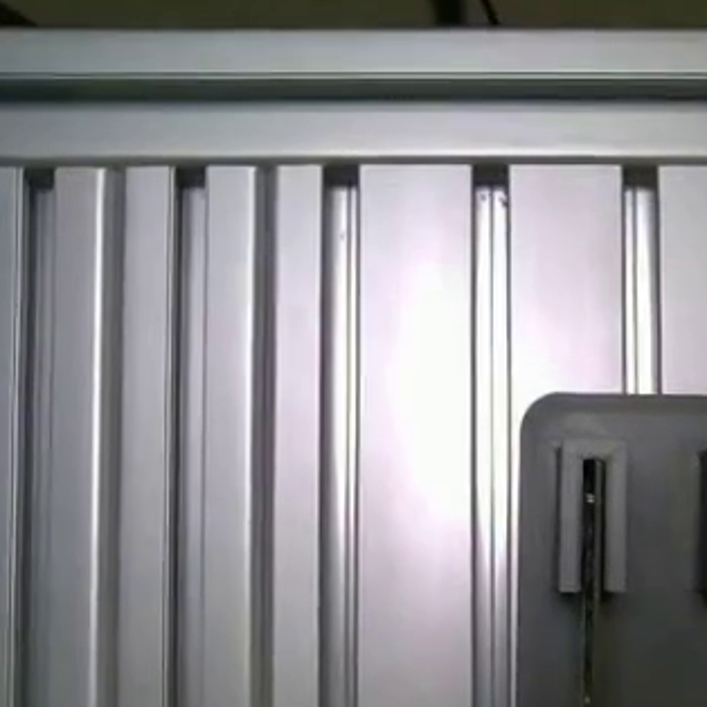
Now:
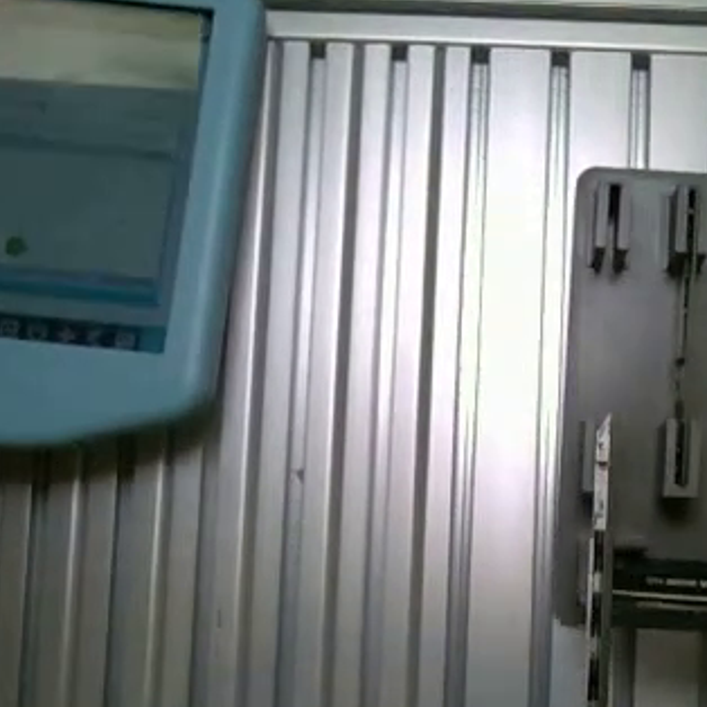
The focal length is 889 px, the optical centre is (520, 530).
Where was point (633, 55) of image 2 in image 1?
[626, 166]
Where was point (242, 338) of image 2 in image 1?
out of view
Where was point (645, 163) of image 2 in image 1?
[653, 360]
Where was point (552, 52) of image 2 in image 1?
[475, 167]
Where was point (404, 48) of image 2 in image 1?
[198, 170]
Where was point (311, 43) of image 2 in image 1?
[27, 169]
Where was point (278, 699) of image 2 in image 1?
out of view
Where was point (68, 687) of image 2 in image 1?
out of view
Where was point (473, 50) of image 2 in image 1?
[328, 169]
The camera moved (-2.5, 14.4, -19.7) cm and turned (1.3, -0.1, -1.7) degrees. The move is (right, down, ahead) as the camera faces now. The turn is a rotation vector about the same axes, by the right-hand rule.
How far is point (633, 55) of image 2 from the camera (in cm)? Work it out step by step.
In image 1: (626, 166)
Lens distortion: small
With the camera's turn undone = (626, 166) rotated by (-1.3, 0.1, 1.7) degrees = (637, 193)
Shift in y = 193 − 55 = 138 px
Pixels from centre = 193 − 530 = -337 px
Depth = (focal length × move down − pixels from centre × move ahead) / shift = (889 × 14.4 − (-337) × (-19.7)) / 138 = (12801.6 − 6638.9) / 138 = 6162.7 / 138 = 44.7 cm
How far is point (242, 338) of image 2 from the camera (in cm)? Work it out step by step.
In image 1: out of view, so can't triangulate
Estimated depth ≈ 42.3 cm
